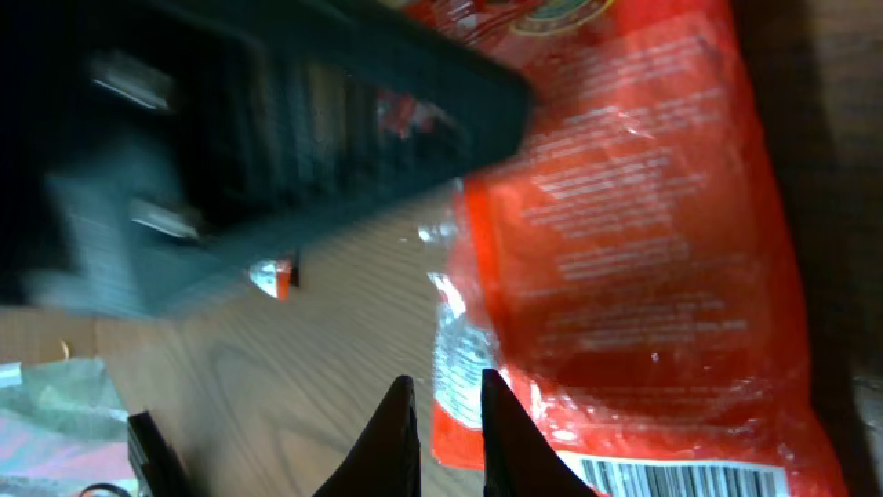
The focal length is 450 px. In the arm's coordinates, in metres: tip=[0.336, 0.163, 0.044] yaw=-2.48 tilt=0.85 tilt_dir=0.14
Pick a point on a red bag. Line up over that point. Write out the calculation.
Red bag: pixel (624, 268)
Where the gripper would land: (506, 382)
Gap right in the picture ≈ 0.028 m
Gap up in the picture ≈ 0.031 m
Picture right, in the arm's axes = (cos(yaw), sin(yaw)) = (cos(-2.48), sin(-2.48)) = (-0.789, -0.614)
Picture up, in the arm's axes = (-sin(yaw), cos(yaw)) = (0.614, -0.789)
Move = gap right × picture right + gap up × picture up = 0.028 × (-0.789, -0.614) + 0.031 × (0.614, -0.789) = (-0.003, -0.042) m
New position = tip + move = (0.336, 0.163) + (-0.003, -0.042) = (0.333, 0.121) m
Distance to move = √((-0.003)² + (-0.042)²) = 0.042 m
Lined up to begin with (within 0.02 m)? 0.042 ≥ 0.02, so no
